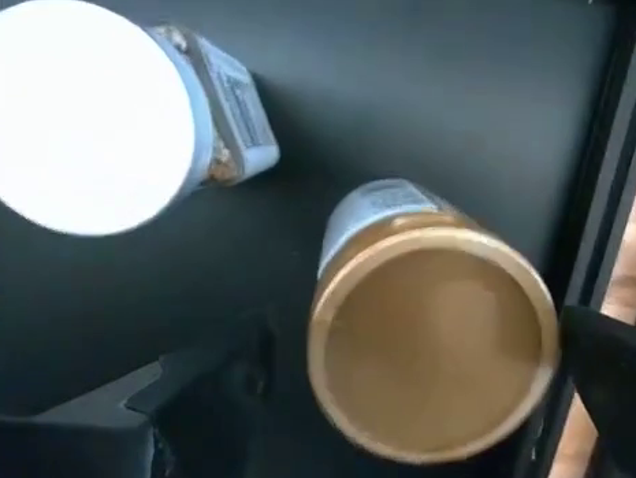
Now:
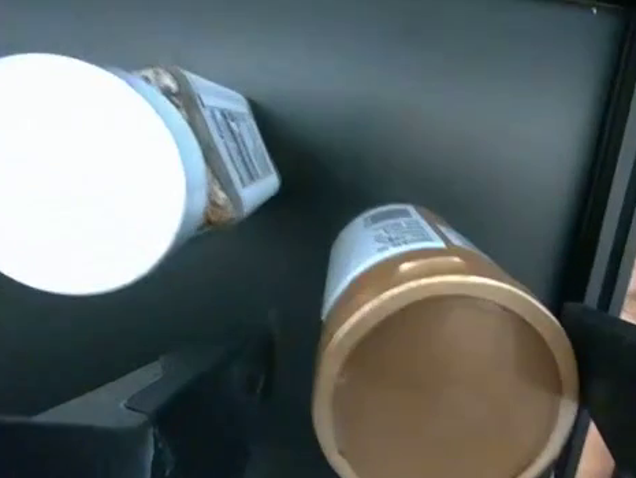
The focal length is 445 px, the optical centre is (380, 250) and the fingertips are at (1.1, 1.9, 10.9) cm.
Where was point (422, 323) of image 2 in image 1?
[412, 274]
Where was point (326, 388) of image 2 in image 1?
[320, 333]
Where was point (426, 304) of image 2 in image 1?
[415, 256]
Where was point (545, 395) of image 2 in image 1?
[523, 357]
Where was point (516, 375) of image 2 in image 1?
[497, 334]
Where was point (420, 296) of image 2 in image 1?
[410, 248]
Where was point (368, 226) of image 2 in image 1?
[364, 195]
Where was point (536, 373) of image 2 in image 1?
[517, 333]
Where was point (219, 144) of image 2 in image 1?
[224, 105]
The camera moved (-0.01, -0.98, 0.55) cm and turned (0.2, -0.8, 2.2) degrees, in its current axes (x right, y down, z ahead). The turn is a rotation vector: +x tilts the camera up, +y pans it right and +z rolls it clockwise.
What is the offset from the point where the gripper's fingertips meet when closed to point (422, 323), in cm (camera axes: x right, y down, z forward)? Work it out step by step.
Match in image 1: (412, 274)
Lens distortion: small
Without the rotation = (412, 274) rotated by (-0.2, 0.8, -2.2) degrees = (419, 274)
Disparity in y = 274 − 323 = -49 px
Pixels from centre = 274 − 250 = 24 px
Depth = (focal length × move down − pixels from centre × move ahead) ÷ disparity = (445 × (-0.98) − 24 × 0.55) ÷ (-49) = (-436.1 − 13.2) ÷ (-49) = -449.3 ÷ (-49) = 9.2 cm
Right of the camera = (x − centre x) × depth ÷ focal length = (422 − 380) × 9.2 ÷ 445 = 0.9 cm
Down from the camera = (y − centre y) × depth ÷ focal length = (323 − 250) × 9.2 ÷ 445 = 1.5 cm
Offset = (right, down, depth) − fingertips = (0.9, 1.5, 9.2) − (1.1, 1.9, 10.9) = (-0.2, -0.4, -1.7) cm
Would the fingertips close on that exact spot? yes
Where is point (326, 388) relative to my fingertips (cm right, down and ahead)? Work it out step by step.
Match in image 1: (320, 333)
Lens distortion: small
Without the rotation = (320, 333) rotated by (-0.2, 0.8, -2.2) degrees = (330, 337)
Disparity in y = 337 − 388 = -51 px
Pixels from centre = 337 − 250 = 87 px
Depth = (focal length × move down − pixels from centre × move ahead) ÷ disparity = (445 × (-0.98) − 87 × 0.55) ÷ (-51) = (-436.1 − 47.85) ÷ (-51) = -483.95 ÷ (-51) = 9.5 cm
Right of the camera = (x − centre x) × depth ÷ focal length = (326 − 380) × 9.5 ÷ 445 = -1.2 cm
Down from the camera = (y − centre y) × depth ÷ focal length = (388 − 250) × 9.5 ÷ 445 = 2.9 cm
Offset = (right, down, depth) − fingertips = (-1.2, 2.9, 9.5) − (1.1, 1.9, 10.9) = (-2.3, 1.0, -1.4) cm
Would the fingertips close on that exact spot? maybe
